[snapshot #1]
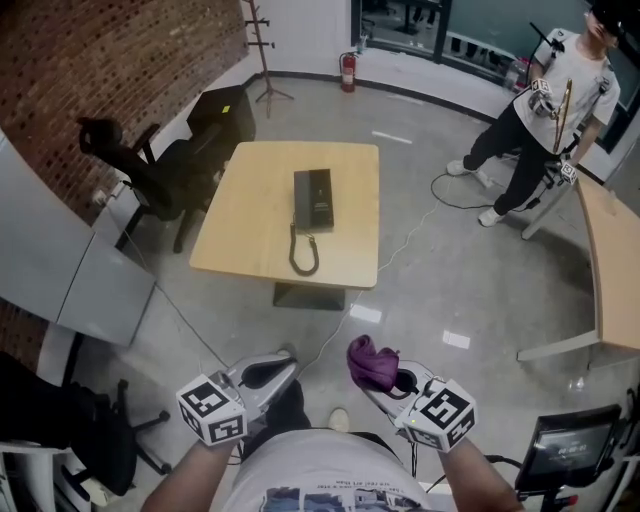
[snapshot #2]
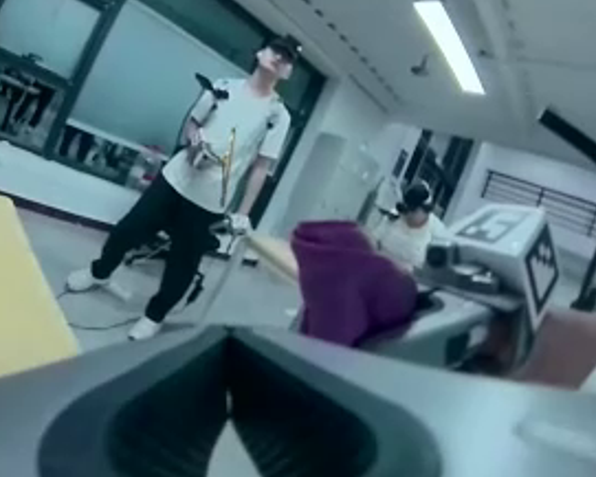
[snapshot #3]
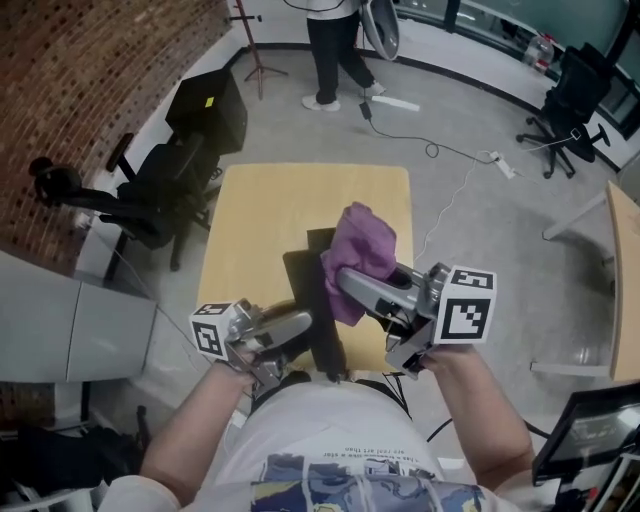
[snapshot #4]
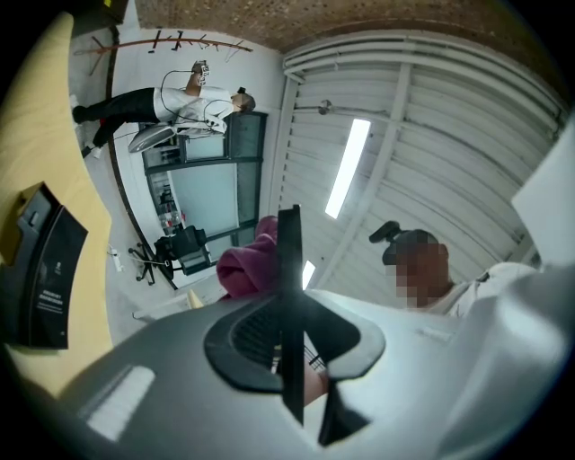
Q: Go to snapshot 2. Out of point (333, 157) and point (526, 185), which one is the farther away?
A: point (526, 185)
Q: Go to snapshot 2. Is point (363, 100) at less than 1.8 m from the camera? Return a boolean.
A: false
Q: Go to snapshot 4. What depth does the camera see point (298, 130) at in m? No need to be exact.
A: 2.2 m
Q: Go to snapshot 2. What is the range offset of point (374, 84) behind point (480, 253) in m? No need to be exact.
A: 3.8 m
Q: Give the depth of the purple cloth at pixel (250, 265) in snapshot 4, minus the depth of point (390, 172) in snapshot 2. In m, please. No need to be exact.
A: -5.2 m
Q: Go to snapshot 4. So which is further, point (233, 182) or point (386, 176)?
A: point (233, 182)
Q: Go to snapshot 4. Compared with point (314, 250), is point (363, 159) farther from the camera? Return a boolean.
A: false
